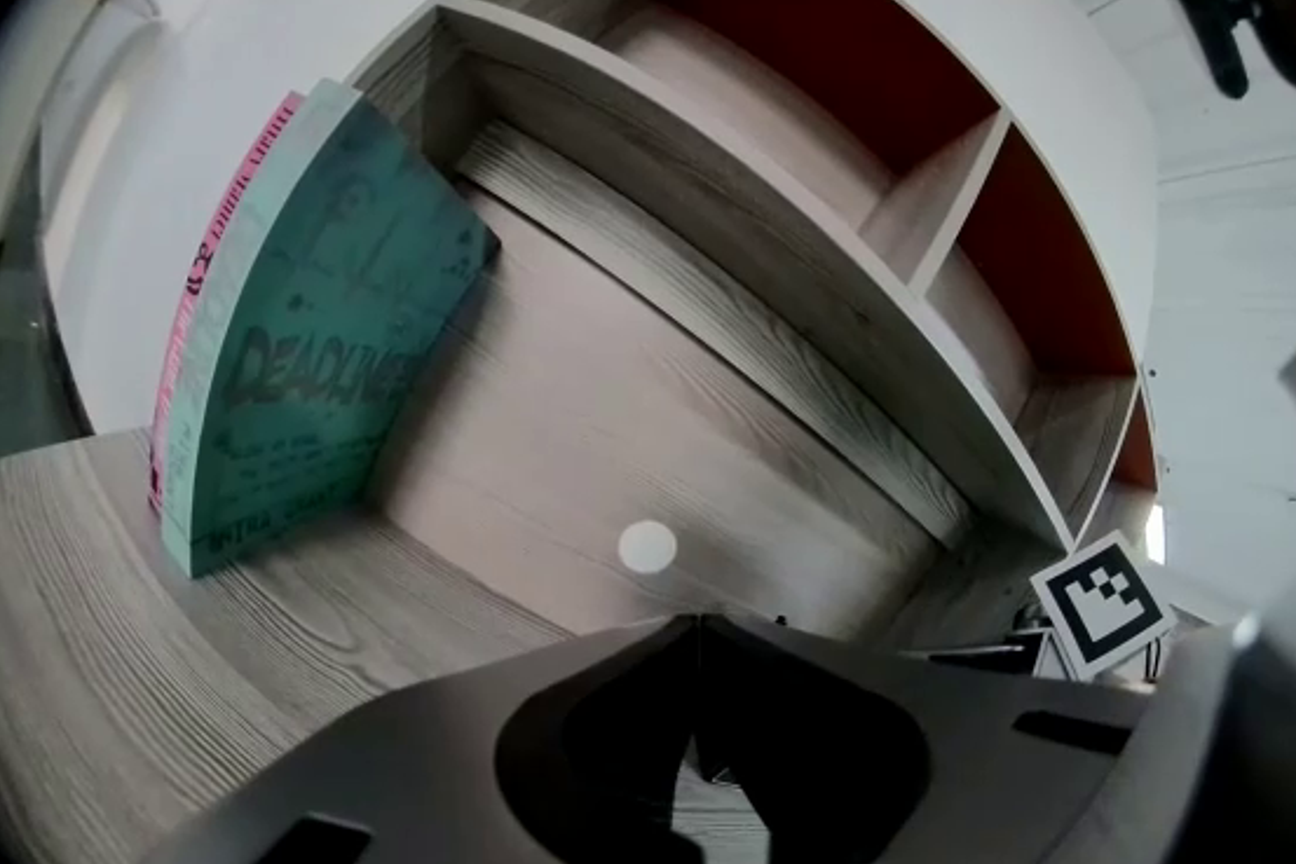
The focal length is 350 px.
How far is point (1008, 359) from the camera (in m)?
0.33
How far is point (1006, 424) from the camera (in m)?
0.18
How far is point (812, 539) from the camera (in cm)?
32.1
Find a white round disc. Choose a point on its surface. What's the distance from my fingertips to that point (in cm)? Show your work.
Where the fingertips would meet: at (721, 612), depth ≈ 11.0 cm
White round disc: at (648, 546), depth ≈ 29.5 cm
Forward = object depth - fingertip depth = 29.5 - 11.0 = 18.5 cm
Right of the fingertips ≈ -5.0 cm
Down from the fingertips ≈ 2.9 cm
Total distance = √(forward² + right² + down²) = √(18.5² + (-5.0)² + 2.9²) = 19.4 cm
